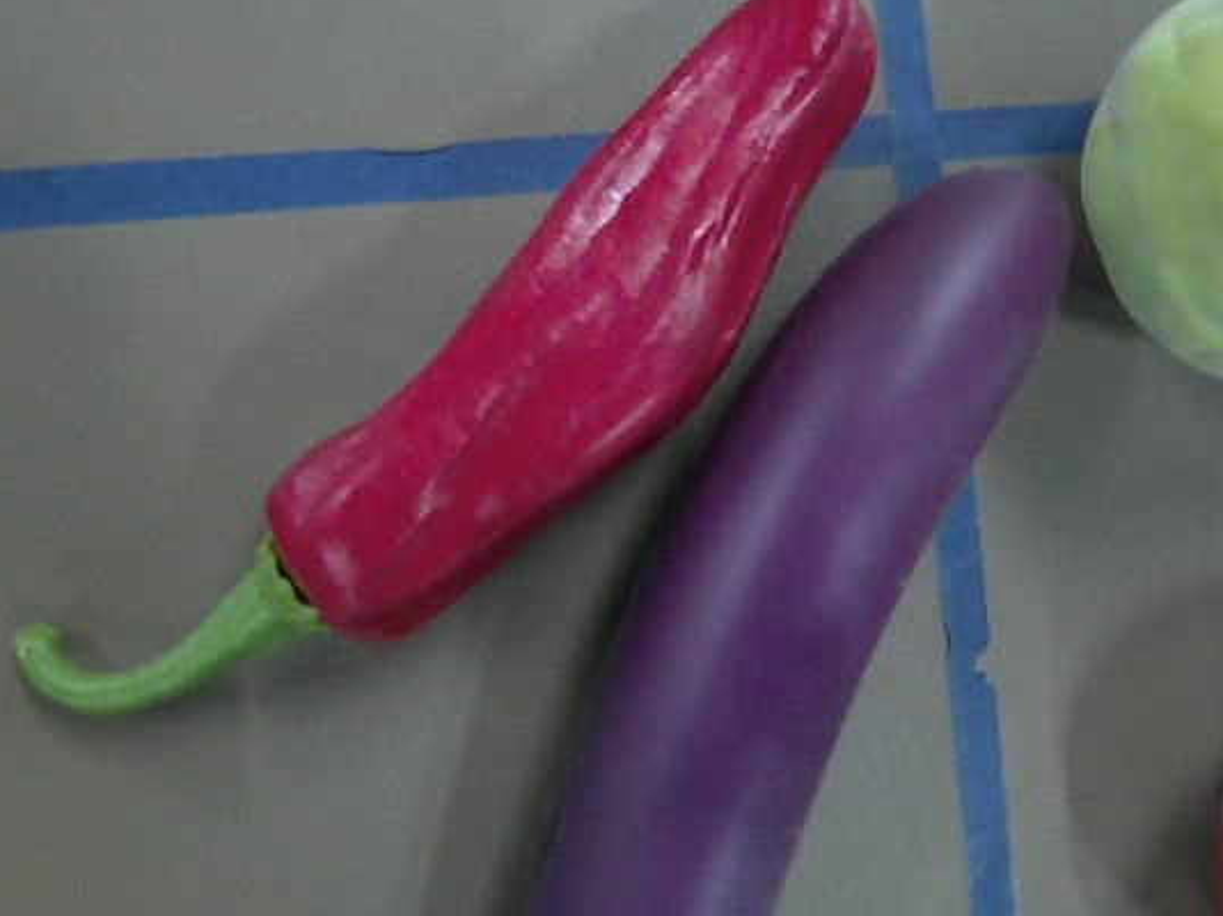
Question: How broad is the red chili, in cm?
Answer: 3.5

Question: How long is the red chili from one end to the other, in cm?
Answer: 13.5

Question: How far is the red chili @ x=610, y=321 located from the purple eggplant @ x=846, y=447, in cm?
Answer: 4.2

